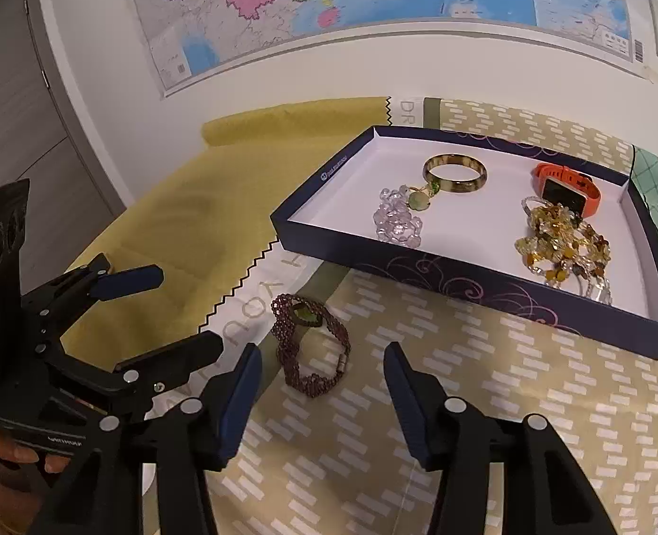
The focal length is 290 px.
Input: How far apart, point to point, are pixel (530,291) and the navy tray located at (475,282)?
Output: 3.2 cm
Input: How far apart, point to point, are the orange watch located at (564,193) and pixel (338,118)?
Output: 32.2 cm
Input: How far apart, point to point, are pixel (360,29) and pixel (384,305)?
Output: 36.9 cm
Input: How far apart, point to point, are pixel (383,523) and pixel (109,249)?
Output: 42.2 cm
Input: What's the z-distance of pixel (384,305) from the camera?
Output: 17.1 cm
